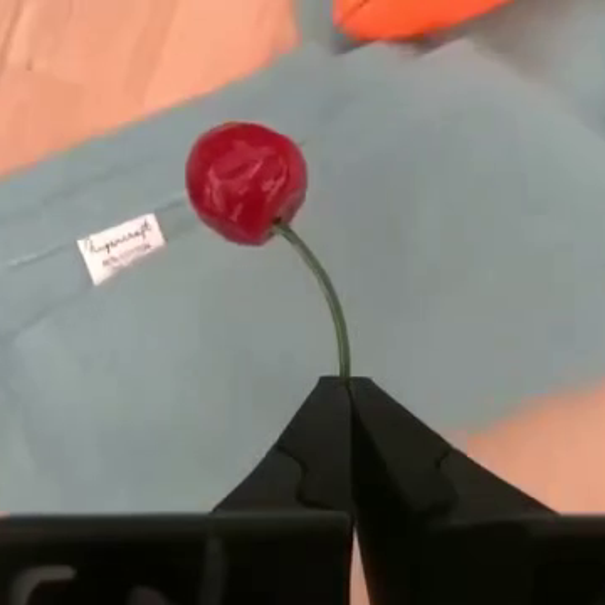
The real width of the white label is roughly 13 millimeters.
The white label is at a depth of 172 millimeters.
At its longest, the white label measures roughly 26 millimeters.
